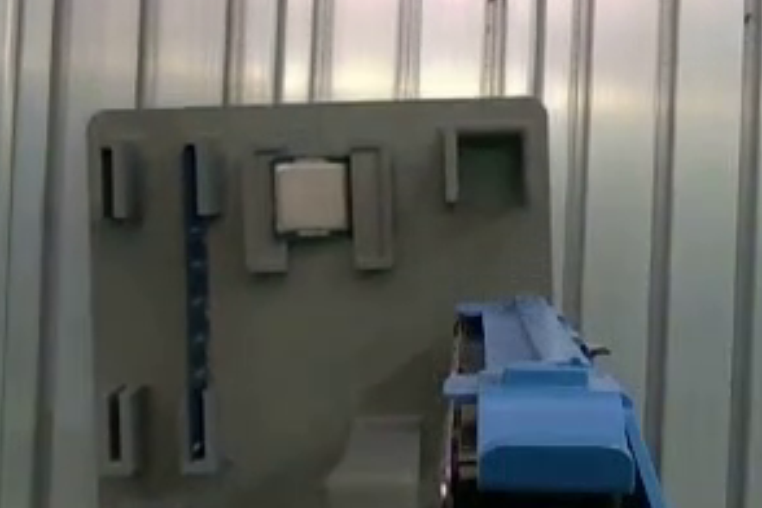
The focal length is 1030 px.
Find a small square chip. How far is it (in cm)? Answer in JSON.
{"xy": [312, 198], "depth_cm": 45.4}
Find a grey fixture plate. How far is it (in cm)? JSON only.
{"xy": [322, 322], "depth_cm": 46.2}
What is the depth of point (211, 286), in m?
0.461
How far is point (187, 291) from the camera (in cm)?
43.9
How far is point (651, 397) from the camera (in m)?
0.476
